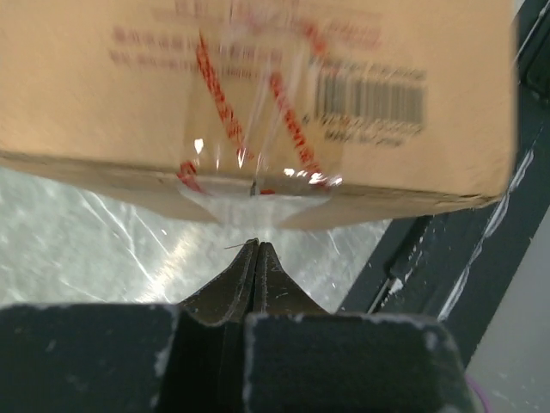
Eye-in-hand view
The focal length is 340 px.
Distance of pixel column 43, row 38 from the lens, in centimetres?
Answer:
9.9 centimetres
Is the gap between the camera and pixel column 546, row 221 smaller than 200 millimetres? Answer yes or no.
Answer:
No
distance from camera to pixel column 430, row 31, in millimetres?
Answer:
113 millimetres
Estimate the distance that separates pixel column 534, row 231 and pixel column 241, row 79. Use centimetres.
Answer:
43.5 centimetres
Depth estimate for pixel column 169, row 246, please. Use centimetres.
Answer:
35.9 centimetres
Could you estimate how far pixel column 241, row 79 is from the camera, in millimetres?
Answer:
102 millimetres
